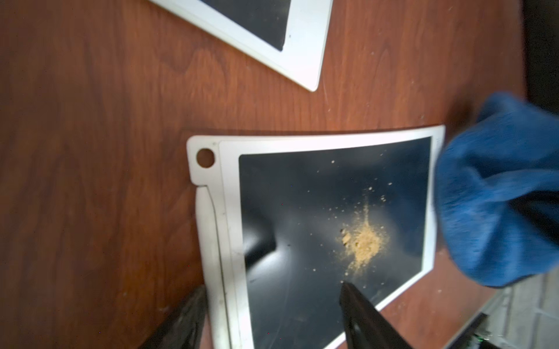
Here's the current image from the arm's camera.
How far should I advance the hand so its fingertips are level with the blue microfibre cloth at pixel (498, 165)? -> 4.2 inches
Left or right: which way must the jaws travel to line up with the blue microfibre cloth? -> Right
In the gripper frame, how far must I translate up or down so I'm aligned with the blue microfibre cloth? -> Up 0.7 inches
